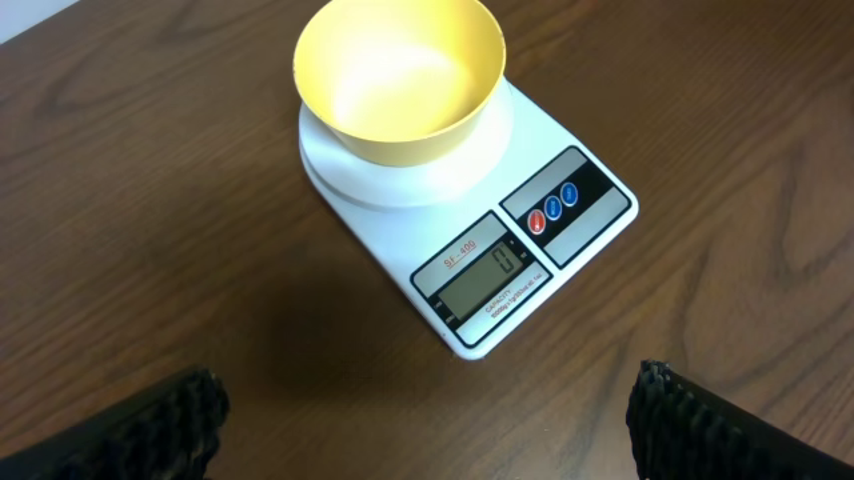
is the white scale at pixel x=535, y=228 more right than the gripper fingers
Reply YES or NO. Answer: YES
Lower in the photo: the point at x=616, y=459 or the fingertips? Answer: the point at x=616, y=459
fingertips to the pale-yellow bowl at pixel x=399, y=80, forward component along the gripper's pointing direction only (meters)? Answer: 0.234
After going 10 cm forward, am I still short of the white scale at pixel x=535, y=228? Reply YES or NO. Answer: YES
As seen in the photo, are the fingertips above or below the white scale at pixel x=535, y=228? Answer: below
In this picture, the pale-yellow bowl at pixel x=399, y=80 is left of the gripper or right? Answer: left
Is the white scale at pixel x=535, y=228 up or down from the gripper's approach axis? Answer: down
